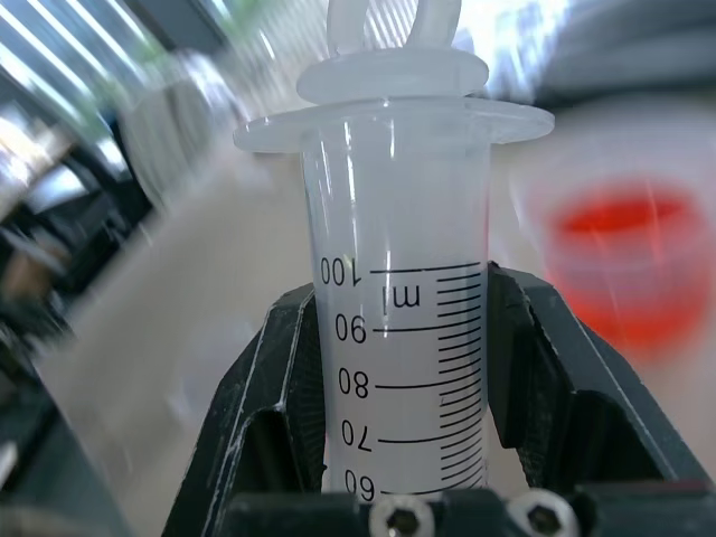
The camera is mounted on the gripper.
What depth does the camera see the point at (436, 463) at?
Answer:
83 mm.
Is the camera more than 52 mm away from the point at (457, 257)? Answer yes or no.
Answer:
Yes.
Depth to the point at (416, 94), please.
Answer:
80 mm.
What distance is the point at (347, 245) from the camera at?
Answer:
80 mm.
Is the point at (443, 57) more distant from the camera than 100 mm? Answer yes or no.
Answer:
No.
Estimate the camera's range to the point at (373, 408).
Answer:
82 mm.
